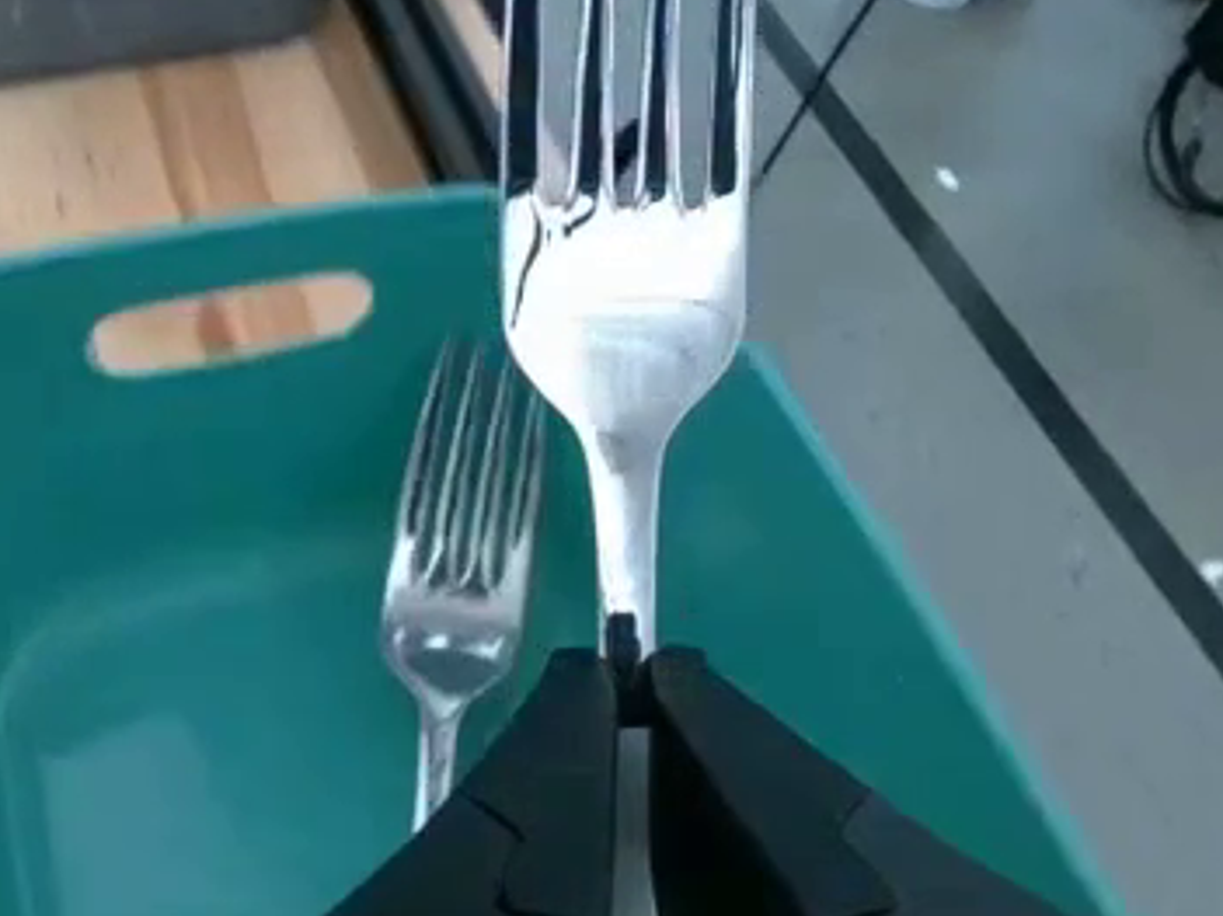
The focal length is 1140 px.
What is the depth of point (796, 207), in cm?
158.9
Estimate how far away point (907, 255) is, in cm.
156.2
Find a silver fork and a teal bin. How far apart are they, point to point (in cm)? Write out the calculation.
Silver fork: at (465, 517), depth ~ 21.3 cm
Teal bin: at (71, 545), depth ~ 20.6 cm
Gap in the image plane ~ 7.1 cm
Depth gap = 21.3 - 20.6 = 0.7 cm
Total distance = sqrt(gap in the image plane**2 + depth gap**2) = sqrt(7.1**2 + 0.7**2) = 7.1 cm
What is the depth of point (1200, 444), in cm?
143.8
